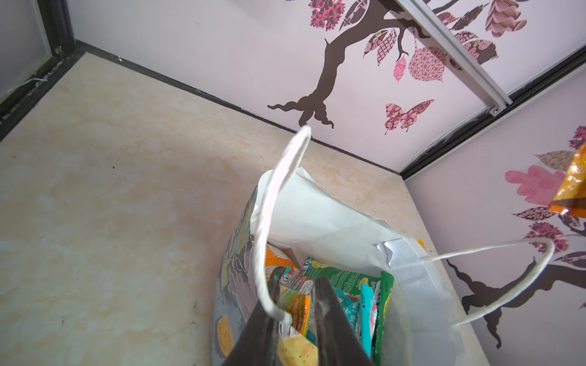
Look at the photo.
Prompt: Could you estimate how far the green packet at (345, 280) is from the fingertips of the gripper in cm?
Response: 21.2 cm

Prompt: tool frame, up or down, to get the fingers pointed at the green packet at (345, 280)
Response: down

